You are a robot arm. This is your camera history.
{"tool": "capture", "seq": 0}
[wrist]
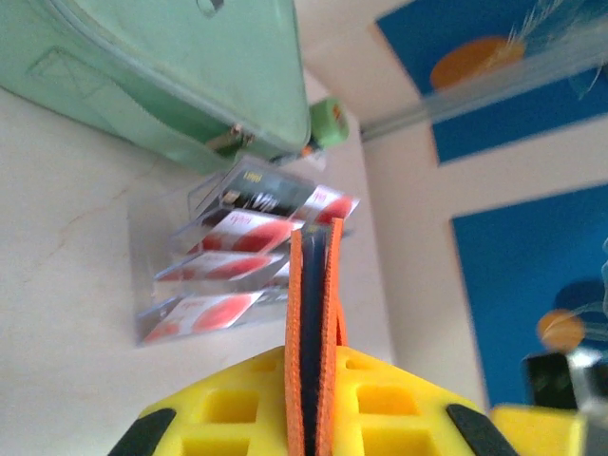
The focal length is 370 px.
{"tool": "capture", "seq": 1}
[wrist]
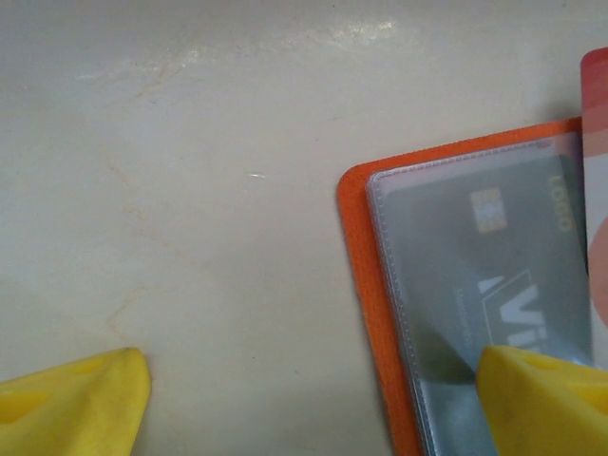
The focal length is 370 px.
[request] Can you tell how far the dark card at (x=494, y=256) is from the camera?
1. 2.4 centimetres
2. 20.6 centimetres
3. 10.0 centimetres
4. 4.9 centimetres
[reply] 3
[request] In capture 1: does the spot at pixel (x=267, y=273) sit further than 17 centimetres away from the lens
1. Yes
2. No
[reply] 2
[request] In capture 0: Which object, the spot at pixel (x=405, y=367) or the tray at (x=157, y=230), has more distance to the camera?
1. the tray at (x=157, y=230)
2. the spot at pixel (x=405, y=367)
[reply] 2
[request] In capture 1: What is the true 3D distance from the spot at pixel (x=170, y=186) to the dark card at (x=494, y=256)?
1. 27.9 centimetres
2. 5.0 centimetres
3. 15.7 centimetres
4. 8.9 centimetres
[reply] 4
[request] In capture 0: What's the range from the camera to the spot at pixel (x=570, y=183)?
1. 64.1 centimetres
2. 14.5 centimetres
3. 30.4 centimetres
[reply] 1
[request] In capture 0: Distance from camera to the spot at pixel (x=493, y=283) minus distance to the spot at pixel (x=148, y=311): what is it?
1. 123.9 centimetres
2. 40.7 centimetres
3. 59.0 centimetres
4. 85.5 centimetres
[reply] 2
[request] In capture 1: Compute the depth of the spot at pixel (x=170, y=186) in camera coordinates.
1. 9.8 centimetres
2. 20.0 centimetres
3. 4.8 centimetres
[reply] 1
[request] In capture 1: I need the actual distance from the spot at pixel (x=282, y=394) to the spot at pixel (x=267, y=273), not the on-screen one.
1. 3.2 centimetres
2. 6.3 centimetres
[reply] 1
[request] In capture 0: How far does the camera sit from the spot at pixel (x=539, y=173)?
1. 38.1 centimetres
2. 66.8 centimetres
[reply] 2
